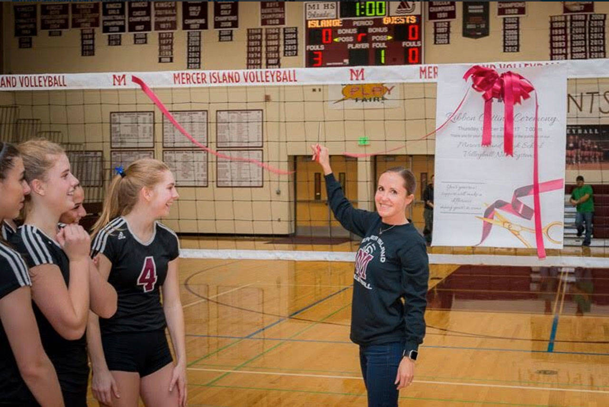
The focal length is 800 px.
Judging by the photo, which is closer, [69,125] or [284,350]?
[284,350]

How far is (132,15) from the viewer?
17.4 metres

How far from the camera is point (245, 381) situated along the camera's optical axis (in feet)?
19.5

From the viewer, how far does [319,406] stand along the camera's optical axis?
17.4 feet

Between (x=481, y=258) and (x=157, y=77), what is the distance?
9.95ft

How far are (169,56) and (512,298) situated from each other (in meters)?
10.2

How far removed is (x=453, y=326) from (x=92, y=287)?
20.2ft

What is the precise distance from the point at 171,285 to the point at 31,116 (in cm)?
1541

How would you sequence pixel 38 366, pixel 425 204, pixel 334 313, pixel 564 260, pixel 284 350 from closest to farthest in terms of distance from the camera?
pixel 38 366 → pixel 564 260 → pixel 284 350 → pixel 334 313 → pixel 425 204

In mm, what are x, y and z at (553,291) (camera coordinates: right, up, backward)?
(3248, -1150, -10477)

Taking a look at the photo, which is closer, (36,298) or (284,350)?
(36,298)

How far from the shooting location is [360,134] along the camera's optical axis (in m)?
16.5

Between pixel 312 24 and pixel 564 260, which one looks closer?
pixel 564 260

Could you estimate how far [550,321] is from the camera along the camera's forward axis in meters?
8.43

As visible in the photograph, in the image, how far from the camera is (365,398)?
5484 millimetres

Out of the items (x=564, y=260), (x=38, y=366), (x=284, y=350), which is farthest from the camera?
(x=284, y=350)

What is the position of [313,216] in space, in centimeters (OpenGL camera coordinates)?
(19, -29, -1719)

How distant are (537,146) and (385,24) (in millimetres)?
10670

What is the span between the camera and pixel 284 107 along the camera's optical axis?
17.0 m

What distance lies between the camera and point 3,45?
18.0 meters

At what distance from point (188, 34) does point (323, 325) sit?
35.1 feet

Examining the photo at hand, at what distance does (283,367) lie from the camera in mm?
6359

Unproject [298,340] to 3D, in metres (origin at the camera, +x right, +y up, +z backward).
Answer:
(-0.06, -1.26, -7.43)
